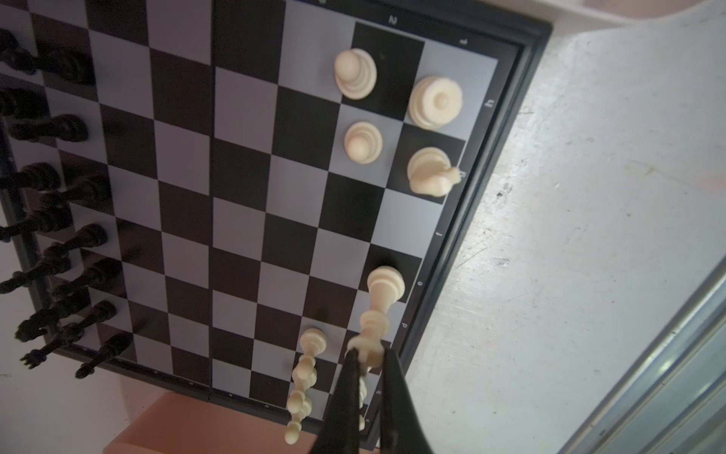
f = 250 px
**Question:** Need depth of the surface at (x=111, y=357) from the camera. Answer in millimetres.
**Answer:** The surface at (x=111, y=357) sits about 174 mm away.

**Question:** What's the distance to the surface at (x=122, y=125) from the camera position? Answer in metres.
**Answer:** Depth: 0.120 m.

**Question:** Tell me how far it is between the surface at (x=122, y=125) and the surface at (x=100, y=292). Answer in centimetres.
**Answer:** 10.8 cm or so.

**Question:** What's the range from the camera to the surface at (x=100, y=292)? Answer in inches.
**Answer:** Depth: 6.4 in.

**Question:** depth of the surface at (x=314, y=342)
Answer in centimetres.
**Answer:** Its depth is about 14.6 cm.

